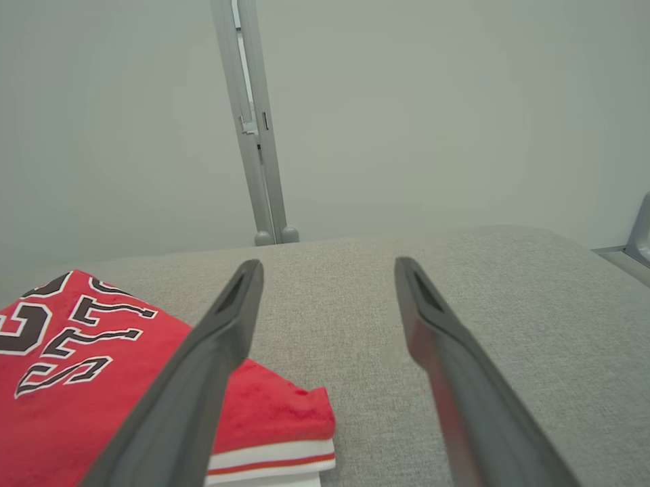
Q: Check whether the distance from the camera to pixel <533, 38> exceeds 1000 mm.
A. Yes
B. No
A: B
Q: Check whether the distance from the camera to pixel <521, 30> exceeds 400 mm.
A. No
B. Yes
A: B
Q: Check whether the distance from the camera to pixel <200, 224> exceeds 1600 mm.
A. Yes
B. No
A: B
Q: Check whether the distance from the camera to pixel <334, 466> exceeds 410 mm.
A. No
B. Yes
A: A
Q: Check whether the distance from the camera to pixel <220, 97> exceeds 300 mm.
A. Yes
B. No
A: A
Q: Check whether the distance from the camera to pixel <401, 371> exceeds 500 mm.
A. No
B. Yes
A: A
